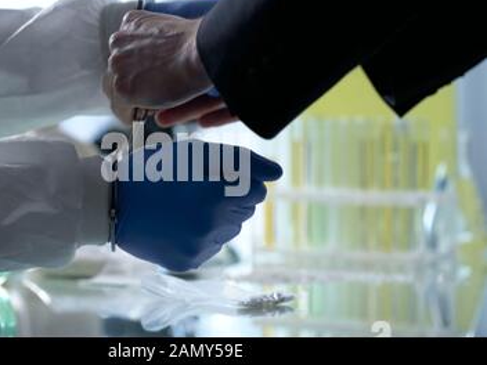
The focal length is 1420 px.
The physical width of the blue latex glove at <186, 212> comes out to 86mm.
In this image, the depth of the blue latex glove at <186, 212> is roughly 998mm.
